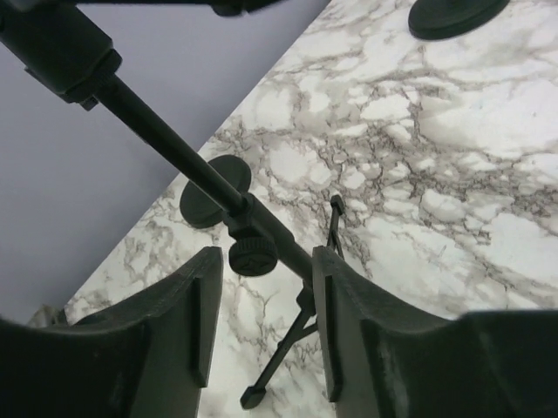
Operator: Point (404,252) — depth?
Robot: 10.8 inches
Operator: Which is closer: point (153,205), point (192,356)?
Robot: Point (192,356)
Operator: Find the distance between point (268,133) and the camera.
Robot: 18.5 inches
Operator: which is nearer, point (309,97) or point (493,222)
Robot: Point (493,222)
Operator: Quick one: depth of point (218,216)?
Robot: 16.2 inches
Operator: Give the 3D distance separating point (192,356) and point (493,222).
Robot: 9.5 inches
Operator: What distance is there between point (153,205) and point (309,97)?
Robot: 11.1 inches
